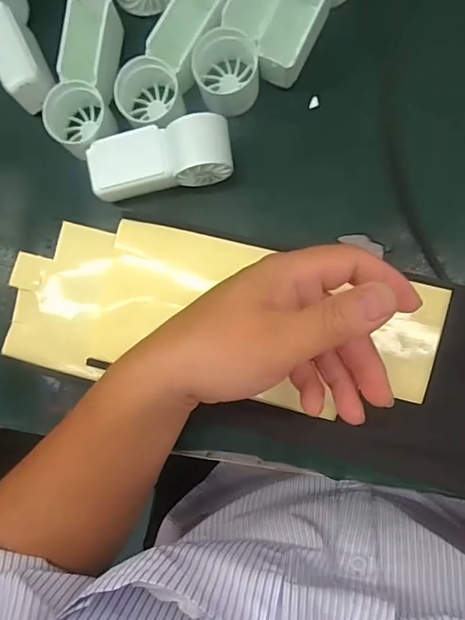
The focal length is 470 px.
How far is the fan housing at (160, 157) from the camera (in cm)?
30.9
